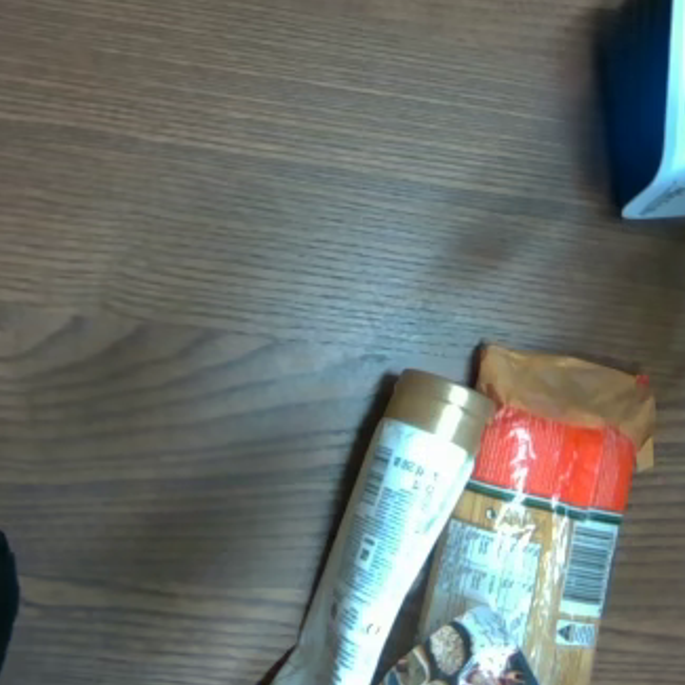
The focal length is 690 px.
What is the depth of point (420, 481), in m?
0.30
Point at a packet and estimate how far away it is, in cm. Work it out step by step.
Pixel: (523, 557)
Opposite edges: (512, 640), (578, 359)
Apparent size = sqrt((578 - 512)**2 + (640 - 359)**2) = 289 px
True size ~ 13.9 cm
Distance from the camera = focal length * true size / apparent size = 690 * 13.9 / 289 = 33.2 cm
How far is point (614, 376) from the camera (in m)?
0.35
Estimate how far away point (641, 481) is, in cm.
36.4
